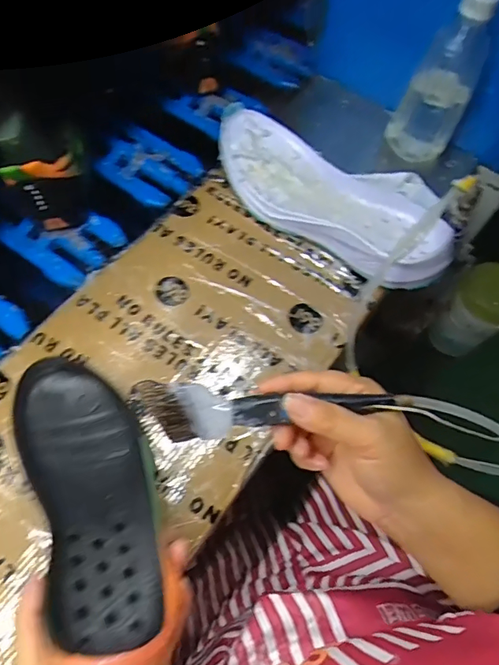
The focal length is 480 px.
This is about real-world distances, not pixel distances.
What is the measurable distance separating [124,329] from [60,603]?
23.4 cm

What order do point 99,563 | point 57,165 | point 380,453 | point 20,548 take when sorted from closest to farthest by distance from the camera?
point 380,453 → point 99,563 → point 20,548 → point 57,165

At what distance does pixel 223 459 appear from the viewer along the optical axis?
405 mm

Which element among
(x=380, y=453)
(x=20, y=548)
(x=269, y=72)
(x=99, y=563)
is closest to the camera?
(x=380, y=453)

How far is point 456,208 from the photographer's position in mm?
468

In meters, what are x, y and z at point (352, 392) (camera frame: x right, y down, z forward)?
(0.064, 0.037, 0.301)

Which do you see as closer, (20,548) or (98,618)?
(98,618)

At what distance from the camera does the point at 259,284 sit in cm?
48.5

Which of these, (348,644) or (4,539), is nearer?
(348,644)

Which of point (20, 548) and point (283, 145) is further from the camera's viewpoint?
point (283, 145)

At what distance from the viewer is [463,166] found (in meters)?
0.570

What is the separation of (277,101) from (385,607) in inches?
24.38

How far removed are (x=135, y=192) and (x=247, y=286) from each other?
21.4cm

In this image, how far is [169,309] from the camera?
1.527 feet

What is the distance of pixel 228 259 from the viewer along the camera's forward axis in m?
0.497

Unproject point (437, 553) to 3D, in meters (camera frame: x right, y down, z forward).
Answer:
(0.116, 0.135, 0.297)

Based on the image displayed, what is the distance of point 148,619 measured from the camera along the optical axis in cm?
29.1

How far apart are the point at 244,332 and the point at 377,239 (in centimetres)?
18.0

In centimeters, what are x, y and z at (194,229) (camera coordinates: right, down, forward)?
(-5.8, -10.9, 50.7)

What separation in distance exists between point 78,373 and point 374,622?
0.299m

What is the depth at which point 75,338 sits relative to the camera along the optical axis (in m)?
0.444

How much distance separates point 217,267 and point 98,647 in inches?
13.03

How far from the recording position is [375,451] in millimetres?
270
